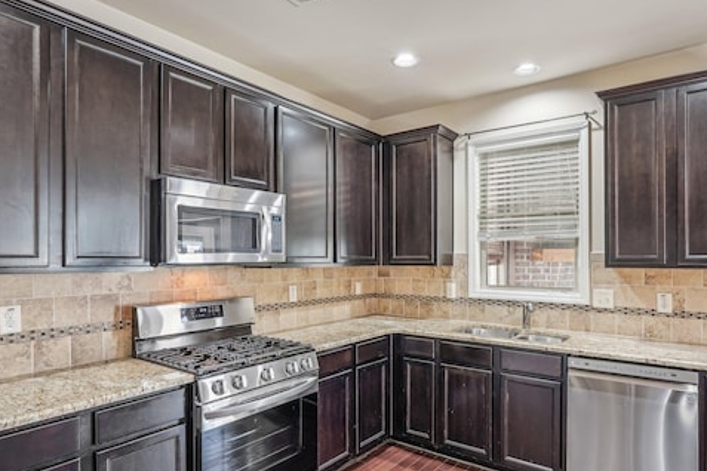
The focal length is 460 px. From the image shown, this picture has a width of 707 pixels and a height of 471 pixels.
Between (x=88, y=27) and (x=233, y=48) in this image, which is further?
(x=233, y=48)

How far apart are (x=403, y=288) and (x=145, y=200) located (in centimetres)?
259

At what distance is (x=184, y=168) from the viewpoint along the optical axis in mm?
2514

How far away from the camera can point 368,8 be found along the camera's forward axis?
2554mm

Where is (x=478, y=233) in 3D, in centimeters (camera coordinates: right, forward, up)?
(107, 392, 1)

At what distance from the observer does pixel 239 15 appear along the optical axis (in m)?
2.64

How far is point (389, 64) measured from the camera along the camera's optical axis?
3293mm

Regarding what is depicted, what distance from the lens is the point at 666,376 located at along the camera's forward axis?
2.45m

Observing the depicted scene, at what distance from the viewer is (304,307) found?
12.3 ft

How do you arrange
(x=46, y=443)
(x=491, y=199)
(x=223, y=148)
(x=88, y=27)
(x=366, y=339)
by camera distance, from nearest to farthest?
(x=46, y=443), (x=88, y=27), (x=223, y=148), (x=366, y=339), (x=491, y=199)

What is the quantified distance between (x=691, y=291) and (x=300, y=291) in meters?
2.76

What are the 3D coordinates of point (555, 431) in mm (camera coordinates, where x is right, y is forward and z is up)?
(1284, 2818, -1253)

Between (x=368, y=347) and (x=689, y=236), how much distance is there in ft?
7.06

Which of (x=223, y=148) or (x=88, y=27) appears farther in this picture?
(x=223, y=148)

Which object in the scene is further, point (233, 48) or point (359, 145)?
point (359, 145)

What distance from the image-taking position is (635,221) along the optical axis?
2.85 metres

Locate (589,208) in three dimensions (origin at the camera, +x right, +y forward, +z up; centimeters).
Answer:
(173, 334, 20)

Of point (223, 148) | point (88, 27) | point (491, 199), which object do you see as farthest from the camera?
point (491, 199)

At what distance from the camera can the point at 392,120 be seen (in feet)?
14.8

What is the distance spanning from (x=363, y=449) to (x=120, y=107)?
2.68m

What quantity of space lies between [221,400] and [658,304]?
111 inches

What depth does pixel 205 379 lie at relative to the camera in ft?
7.13

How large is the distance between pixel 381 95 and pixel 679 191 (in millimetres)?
2299
